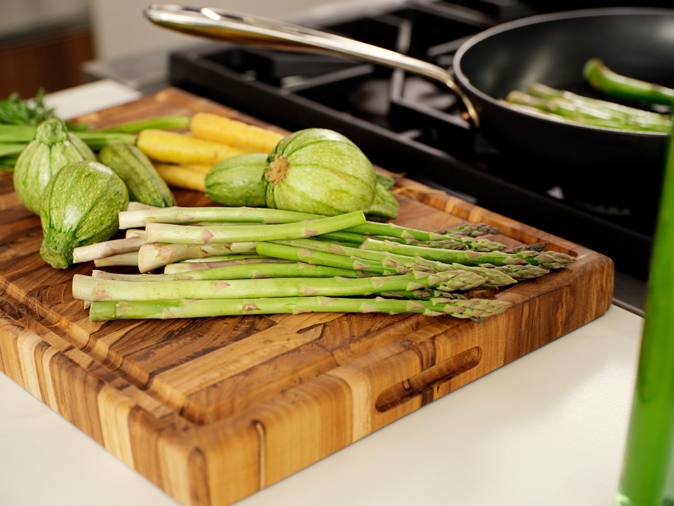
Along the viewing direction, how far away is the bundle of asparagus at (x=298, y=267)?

20.7 inches

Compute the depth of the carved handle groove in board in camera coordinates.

19.7 inches

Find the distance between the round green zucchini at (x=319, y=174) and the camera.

21.7 inches

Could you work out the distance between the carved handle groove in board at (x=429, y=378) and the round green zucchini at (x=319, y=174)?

4.9 inches

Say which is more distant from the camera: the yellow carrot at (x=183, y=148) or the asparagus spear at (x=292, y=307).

the yellow carrot

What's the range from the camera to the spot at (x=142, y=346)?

19.4 inches

